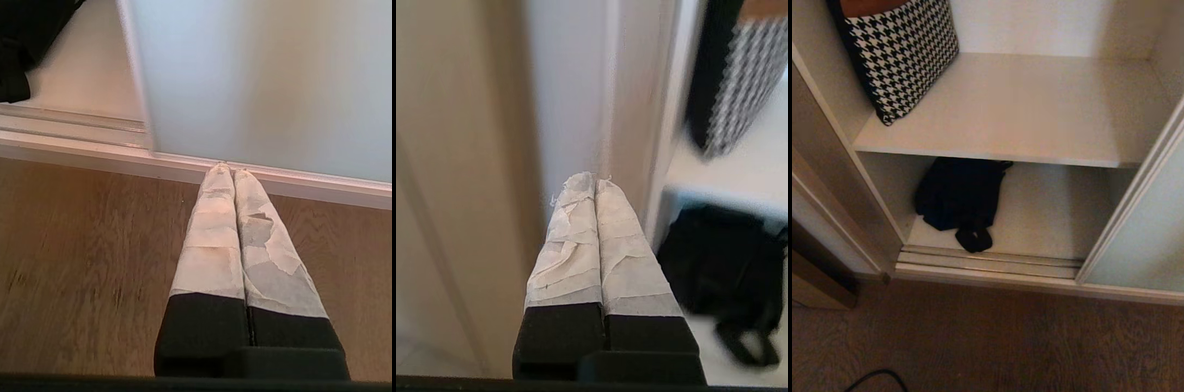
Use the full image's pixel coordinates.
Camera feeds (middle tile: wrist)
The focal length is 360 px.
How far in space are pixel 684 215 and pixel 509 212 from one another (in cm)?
77.8

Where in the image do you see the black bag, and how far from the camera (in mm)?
(724, 260), 965 mm

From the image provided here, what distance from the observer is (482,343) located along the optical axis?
2.411ft

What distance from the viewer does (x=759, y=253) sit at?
3.277 ft

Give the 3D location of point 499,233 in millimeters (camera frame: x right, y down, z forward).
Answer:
(-122, 50, 453)

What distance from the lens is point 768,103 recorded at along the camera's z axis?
2.736 feet

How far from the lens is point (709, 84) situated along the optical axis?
0.600 metres

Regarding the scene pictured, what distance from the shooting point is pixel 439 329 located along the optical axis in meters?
0.798

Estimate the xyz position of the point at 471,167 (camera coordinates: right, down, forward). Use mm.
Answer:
(-140, -32, 399)

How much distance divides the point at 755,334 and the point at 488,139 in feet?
2.540

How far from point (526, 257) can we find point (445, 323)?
0.413m

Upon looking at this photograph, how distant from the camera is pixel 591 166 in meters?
0.470

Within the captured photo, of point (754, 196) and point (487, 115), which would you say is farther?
point (754, 196)

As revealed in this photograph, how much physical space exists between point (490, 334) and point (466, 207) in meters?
0.350

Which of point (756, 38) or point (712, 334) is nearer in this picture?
point (756, 38)

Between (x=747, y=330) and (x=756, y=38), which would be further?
(x=747, y=330)

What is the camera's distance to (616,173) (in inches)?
18.98

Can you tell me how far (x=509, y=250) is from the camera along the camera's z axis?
46.7cm
